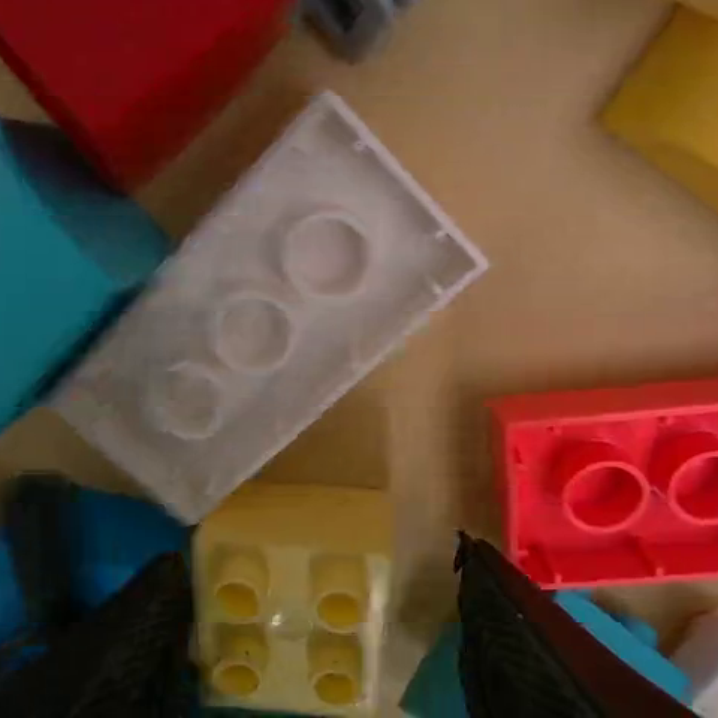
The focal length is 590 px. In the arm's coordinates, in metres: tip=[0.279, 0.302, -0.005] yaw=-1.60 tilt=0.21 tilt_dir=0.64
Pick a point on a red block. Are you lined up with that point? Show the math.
Red block: at (654, 479)
Spot straight below the gripper: (325, 576)
Gap right in the image ≈ 0.052 m
Gap up in the image ≈ 0.016 m
Image right, in the arm's axes = (cos(yaw), sin(yaw)) = (cos(-1.60), sin(-1.60)) = (-0.029, -1.000)
Image up, in the arm's axes = (-sin(yaw), cos(yaw)) = (1.000, -0.029)
Move = gap right × image right + gap up × image up = 0.052 × (-0.029, -1.000) + 0.016 × (1.000, -0.029) = (0.014, -0.052) m
Goal = tip + move = (0.279, 0.302) + (0.014, -0.052) = (0.293, 0.250) m
Length of the move = √(0.014² + (-0.052)²) = 0.054 m
Lined up (within 0.02 m)? 0.054 ≥ 0.02, so no
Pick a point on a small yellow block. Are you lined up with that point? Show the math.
Small yellow block: at (292, 581)
Spot straight below the gripper: (325, 576)
Gap right in the image ≈ -0.004 m
Gap up in the image ≈ 0.004 m
Image right, in the arm's axes = (cos(yaw), sin(yaw)) = (cos(-1.60), sin(-1.60)) = (-0.029, -1.000)
Image up, in the arm's axes = (-sin(yaw), cos(yaw)) = (1.000, -0.029)
Move = gap right × image right + gap up × image up = -0.004 × (-0.029, -1.000) + 0.004 × (1.000, -0.029) = (0.004, 0.004) m
Goal = tip + move = (0.279, 0.302) + (0.004, 0.004) = (0.283, 0.306) m
Length of the move = √(0.004² + 0.004²) = 0.006 m
Lined up (within 0.02 m)? 0.006 < 0.02, so yes
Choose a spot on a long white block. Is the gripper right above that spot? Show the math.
Long white block: at (280, 307)
Spot straight below the gripper: (325, 576)
Gap right in the image ≈ -0.007 m
Gap up in the image ≈ 0.044 m
Image right, in the arm's axes = (cos(yaw), sin(yaw)) = (cos(-1.60), sin(-1.60)) = (-0.029, -1.000)
Image up, in the arm's axes = (-sin(yaw), cos(yaw)) = (1.000, -0.029)
Move = gap right × image right + gap up × image up = -0.007 × (-0.029, -1.000) + 0.044 × (1.000, -0.029) = (0.044, 0.006) m
Goal = tip + move = (0.279, 0.302) + (0.044, 0.006) = (0.323, 0.308) m
Length of the move = √(0.044² + 0.006²) = 0.044 m
Lined up (within 0.02 m)? 0.044 ≥ 0.02, so no
